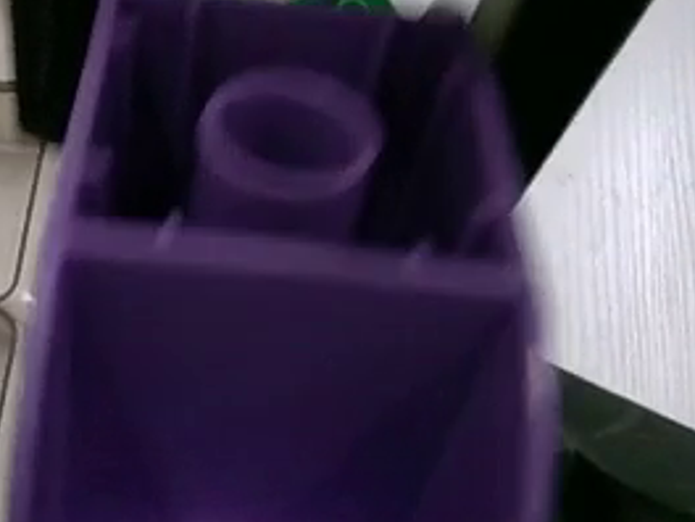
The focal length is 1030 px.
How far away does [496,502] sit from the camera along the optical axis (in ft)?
0.227

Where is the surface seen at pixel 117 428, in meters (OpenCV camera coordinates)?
(-0.016, 0.012, 0.072)

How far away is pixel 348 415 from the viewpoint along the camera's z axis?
0.241 feet

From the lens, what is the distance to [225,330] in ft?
0.227

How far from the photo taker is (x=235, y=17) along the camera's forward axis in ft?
0.287

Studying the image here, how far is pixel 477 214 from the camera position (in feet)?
0.251

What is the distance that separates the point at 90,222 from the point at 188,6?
2.8cm

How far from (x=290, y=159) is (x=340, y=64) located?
0.011m

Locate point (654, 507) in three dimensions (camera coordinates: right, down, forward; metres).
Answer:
(0.020, 0.016, 0.074)

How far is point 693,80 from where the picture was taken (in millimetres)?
446

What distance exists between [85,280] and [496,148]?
0.106ft

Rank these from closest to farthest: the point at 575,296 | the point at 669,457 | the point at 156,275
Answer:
1. the point at 156,275
2. the point at 669,457
3. the point at 575,296

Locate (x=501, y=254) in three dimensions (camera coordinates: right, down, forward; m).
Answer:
(0.010, -0.001, 0.073)

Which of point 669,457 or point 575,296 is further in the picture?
point 575,296

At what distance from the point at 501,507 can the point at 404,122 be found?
37 millimetres

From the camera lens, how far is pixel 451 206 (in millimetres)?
83

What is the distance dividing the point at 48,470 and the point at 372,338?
2.3 centimetres

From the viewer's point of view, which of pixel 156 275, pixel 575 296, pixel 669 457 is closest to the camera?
pixel 156 275

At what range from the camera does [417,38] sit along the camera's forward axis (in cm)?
9.0

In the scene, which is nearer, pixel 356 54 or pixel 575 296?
pixel 356 54

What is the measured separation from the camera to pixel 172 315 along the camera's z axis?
2.68 inches

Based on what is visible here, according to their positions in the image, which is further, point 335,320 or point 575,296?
point 575,296
